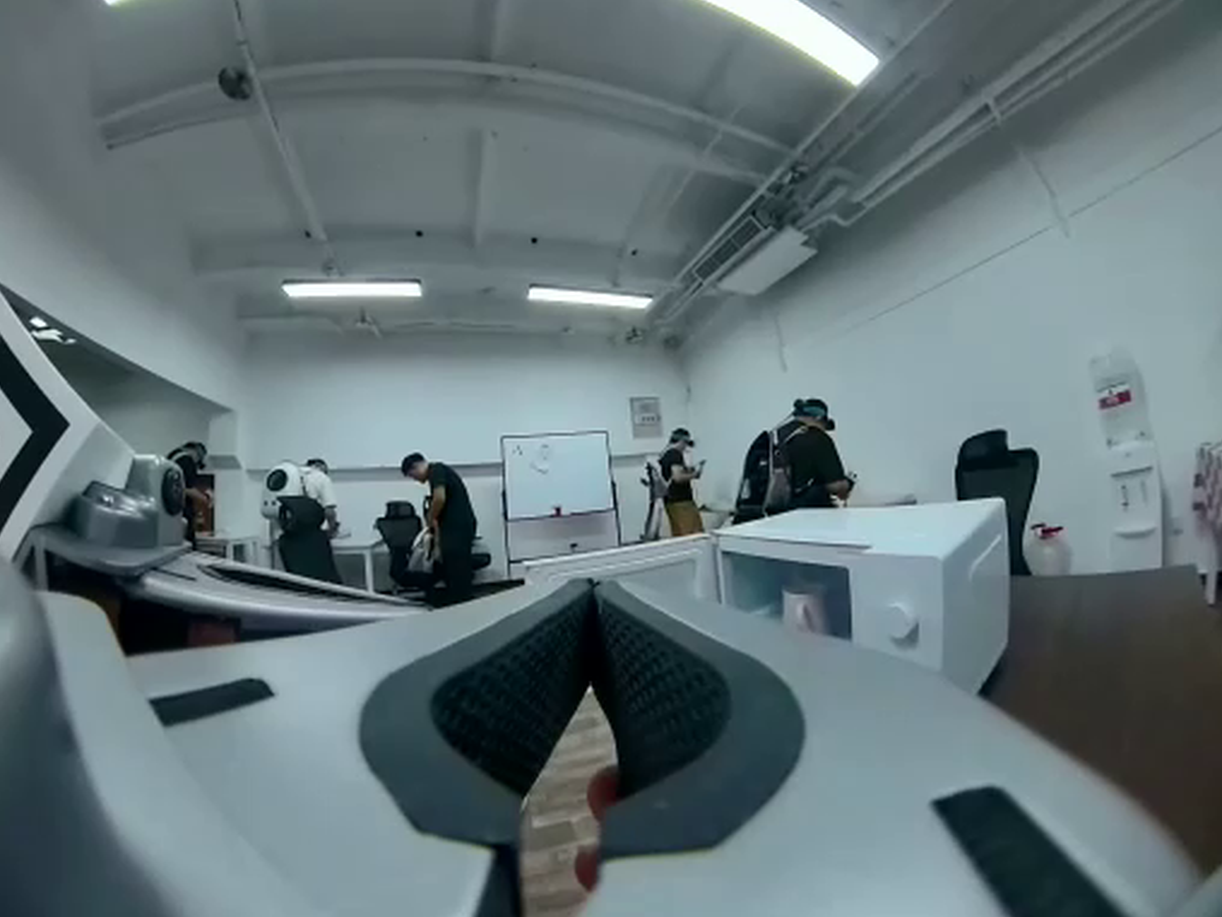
Prompt: Hey, how wide's the whiteboard at pixel (554, 475)?
Response: I'd say 1.15 meters.

Prompt: Depth reading at the whiteboard at pixel (554, 475)?
Response: Estimated at 3.85 meters.

